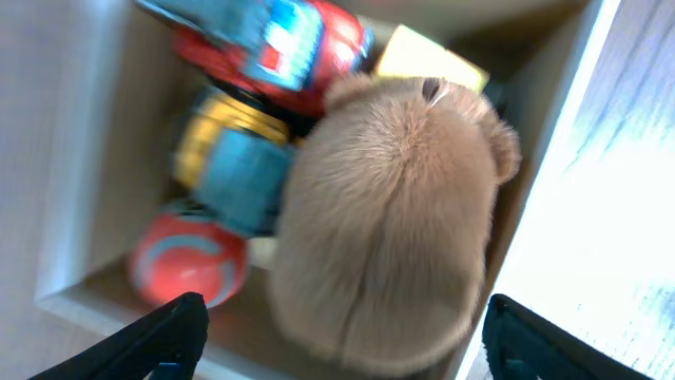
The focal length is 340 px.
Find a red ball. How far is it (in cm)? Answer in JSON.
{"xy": [188, 258], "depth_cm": 16.8}
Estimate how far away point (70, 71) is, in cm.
25.9
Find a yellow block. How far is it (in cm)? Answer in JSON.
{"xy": [413, 57], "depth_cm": 16.8}
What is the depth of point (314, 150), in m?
0.112
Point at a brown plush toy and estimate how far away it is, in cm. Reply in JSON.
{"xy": [408, 156], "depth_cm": 10.2}
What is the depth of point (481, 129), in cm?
11.4
